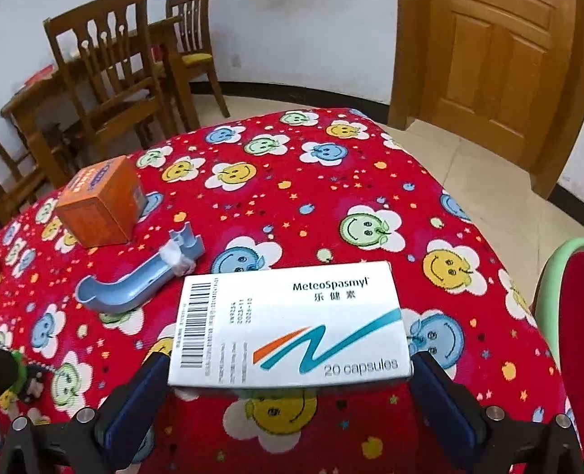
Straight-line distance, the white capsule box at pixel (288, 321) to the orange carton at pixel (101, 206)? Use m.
0.131

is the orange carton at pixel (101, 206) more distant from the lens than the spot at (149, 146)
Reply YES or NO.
NO

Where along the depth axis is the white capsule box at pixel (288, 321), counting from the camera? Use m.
0.097

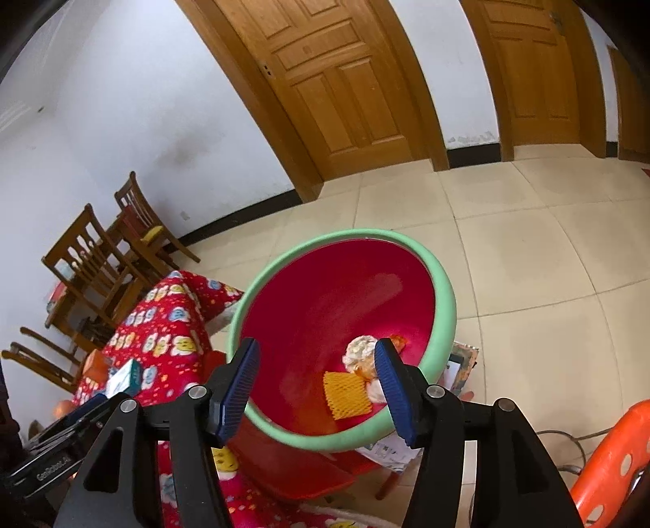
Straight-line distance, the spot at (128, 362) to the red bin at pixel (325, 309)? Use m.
0.307

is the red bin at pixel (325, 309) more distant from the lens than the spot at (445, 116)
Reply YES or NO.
NO

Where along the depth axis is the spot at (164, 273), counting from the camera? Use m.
1.417

